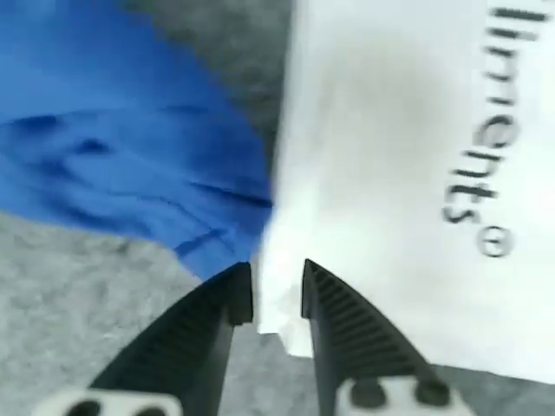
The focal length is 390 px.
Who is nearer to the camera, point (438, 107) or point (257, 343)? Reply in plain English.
Closer: point (438, 107)
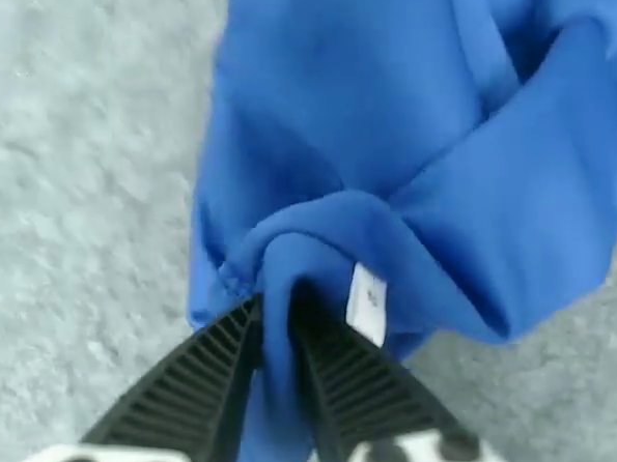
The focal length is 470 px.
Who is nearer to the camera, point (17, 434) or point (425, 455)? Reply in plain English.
Closer: point (425, 455)
